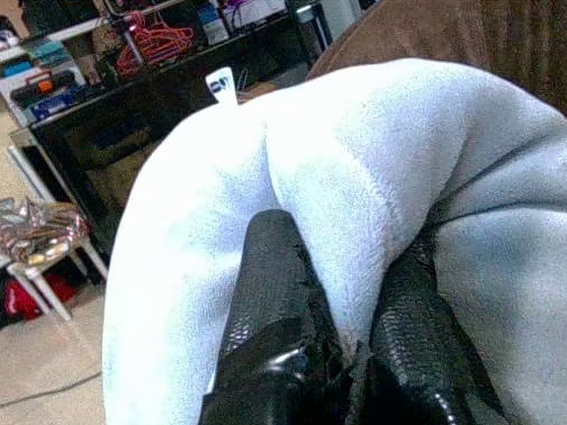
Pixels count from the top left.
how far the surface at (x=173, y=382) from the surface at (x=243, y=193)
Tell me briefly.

Just about 41 millimetres.

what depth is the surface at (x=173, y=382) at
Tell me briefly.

Depth: 91 millimetres.

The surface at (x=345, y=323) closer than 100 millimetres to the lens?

Yep

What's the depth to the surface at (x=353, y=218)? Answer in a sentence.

It's roughly 68 millimetres from the lens.

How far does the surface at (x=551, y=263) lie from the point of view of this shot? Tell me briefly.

Around 92 millimetres.

